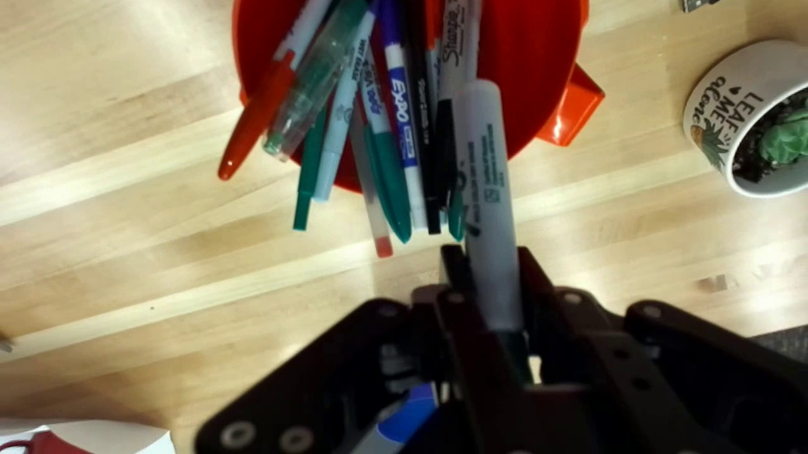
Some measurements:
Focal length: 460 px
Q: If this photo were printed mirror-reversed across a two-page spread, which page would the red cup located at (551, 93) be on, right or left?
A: left
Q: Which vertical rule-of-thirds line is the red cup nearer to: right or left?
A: right
